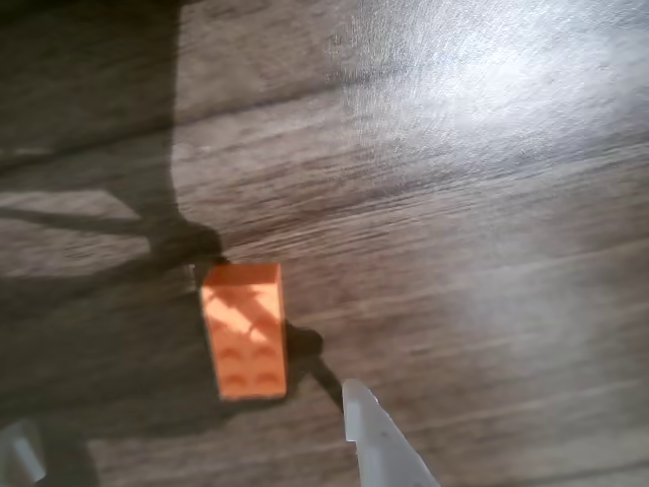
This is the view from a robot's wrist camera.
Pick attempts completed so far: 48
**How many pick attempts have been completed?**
48 pick attempts

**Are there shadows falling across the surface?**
Yes, there are.

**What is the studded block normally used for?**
Building toy models

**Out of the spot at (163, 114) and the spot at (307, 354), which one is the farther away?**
the spot at (307, 354)

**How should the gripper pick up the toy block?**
Grip it gently by its two opposite long sides and lift it straight up.

